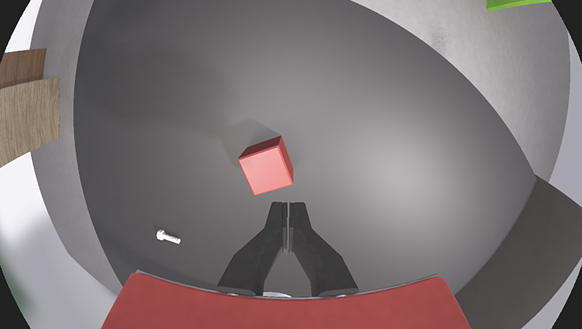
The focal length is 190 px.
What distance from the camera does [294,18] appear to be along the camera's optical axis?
0.139 m

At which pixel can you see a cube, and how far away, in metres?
[267, 166], 0.153 metres

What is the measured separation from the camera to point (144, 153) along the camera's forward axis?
19.0 centimetres

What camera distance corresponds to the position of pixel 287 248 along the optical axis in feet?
0.771

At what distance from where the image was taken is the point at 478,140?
0.566ft

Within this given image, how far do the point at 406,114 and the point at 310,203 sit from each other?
0.464ft

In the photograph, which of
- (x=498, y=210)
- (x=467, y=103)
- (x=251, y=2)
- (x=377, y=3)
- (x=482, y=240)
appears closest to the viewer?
(x=251, y=2)

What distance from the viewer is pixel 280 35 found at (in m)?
0.146

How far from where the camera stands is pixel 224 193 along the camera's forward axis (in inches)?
8.11

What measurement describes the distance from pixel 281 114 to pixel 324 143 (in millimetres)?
50

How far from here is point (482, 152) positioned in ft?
0.586

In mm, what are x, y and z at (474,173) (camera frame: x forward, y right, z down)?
(191, 272, 14)

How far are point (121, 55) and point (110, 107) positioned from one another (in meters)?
0.072

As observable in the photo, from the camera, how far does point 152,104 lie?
0.168 meters

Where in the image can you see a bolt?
(164, 235)

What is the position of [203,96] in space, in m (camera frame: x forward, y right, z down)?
(0.167, -0.086, -0.067)

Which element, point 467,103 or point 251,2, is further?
point 467,103

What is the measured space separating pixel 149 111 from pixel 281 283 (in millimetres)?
307

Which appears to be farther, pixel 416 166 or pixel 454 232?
pixel 454 232
